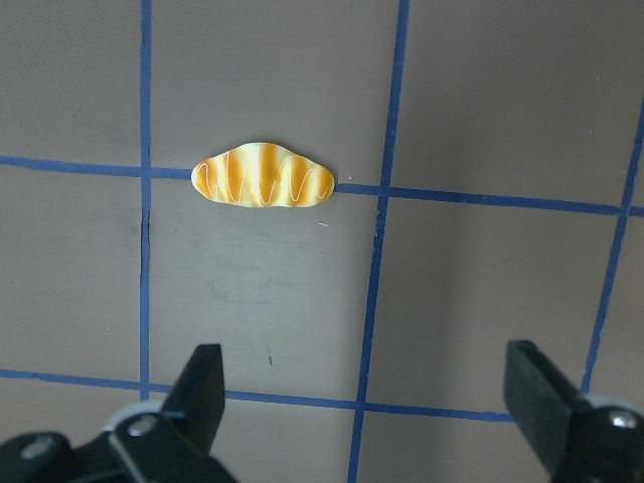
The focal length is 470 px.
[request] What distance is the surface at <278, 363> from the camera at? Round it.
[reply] 51 centimetres
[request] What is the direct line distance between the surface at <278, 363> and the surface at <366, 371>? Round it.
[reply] 10 centimetres
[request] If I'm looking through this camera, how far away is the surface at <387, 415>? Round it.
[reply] 52 centimetres
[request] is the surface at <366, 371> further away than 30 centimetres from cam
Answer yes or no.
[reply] Yes
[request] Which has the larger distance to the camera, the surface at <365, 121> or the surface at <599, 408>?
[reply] The surface at <365, 121>
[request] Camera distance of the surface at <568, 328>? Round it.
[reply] 50 centimetres
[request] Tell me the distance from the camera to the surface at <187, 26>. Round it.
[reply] 44 centimetres
